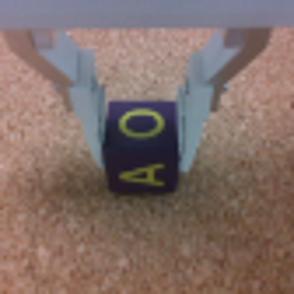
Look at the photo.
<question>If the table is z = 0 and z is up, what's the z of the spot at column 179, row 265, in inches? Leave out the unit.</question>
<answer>0</answer>
